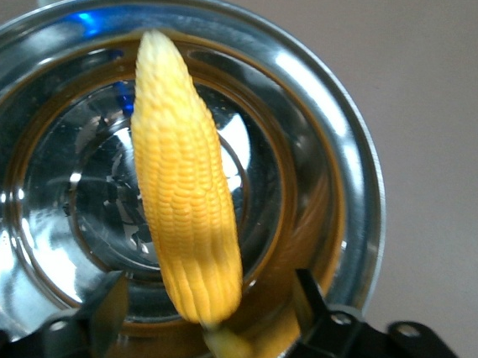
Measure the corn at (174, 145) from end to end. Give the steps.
Physical size ≈ 15.4 cm
Edge pixels: (150, 31), (214, 325)
Size in pixels = sqrt((214 - 150)^2 + (325 - 31)^2) = 301 px
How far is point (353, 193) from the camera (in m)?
0.176
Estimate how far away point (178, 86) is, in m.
0.149
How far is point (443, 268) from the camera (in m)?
0.362
